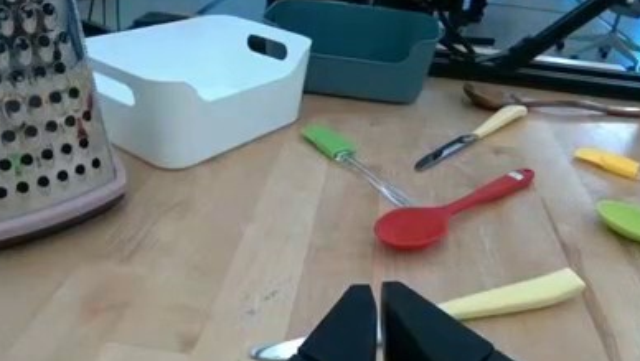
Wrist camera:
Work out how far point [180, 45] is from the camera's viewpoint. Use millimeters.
About 569 mm.

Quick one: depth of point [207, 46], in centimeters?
59.4 cm, roughly.

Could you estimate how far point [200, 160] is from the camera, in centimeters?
Estimated at 46.2 cm.

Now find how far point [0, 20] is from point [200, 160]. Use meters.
They're about 0.196 m apart.

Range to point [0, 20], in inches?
Looks like 11.6 in.

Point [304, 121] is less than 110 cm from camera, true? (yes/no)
Yes

